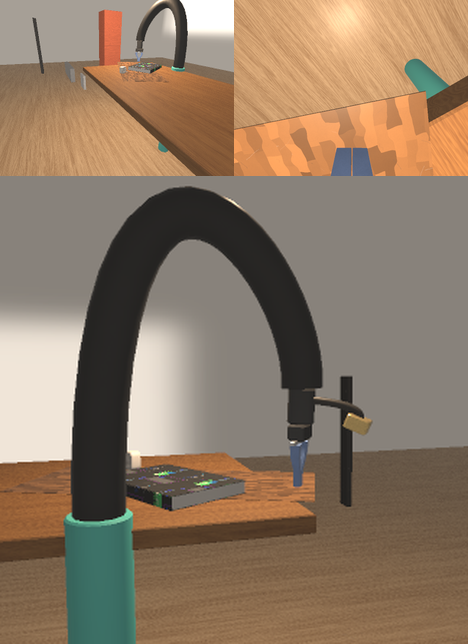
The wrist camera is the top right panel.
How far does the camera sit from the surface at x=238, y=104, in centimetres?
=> 96.4 cm.
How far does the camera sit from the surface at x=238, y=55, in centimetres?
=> 85.5 cm.
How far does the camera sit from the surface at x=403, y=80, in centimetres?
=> 90.5 cm.
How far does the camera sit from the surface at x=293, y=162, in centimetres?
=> 15.2 cm.
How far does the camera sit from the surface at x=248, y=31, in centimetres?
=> 80.9 cm.
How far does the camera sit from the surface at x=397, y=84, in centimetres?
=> 91.4 cm.
